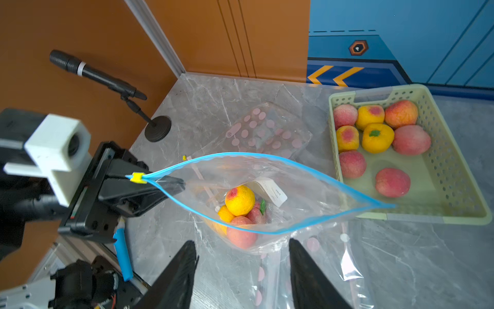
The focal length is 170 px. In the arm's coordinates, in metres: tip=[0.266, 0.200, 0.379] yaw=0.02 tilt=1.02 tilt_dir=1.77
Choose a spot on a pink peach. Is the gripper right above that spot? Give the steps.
Pink peach: pixel (352, 162)
Spot straight below the gripper: (285, 259)
Offset right in the picture ≈ 0.173 m
Offset up in the picture ≈ 0.178 m
Picture right, in the arm's axes = (cos(yaw), sin(yaw)) = (cos(0.02), sin(0.02)) = (1.000, 0.020)
Picture up, in the arm's axes = (-sin(yaw), cos(yaw)) = (-0.020, 1.000)
Move = offset right × picture right + offset up × picture up = 0.173 × (1.000, 0.020) + 0.178 × (-0.020, 1.000) = (0.169, 0.181) m
Goal = tip + move = (0.266, 0.200) + (0.169, 0.181) = (0.435, 0.381) m
Distance to move = √(0.169² + 0.181²) = 0.248 m
Lined up (within 0.02 m)? 0.248 ≥ 0.02, so no
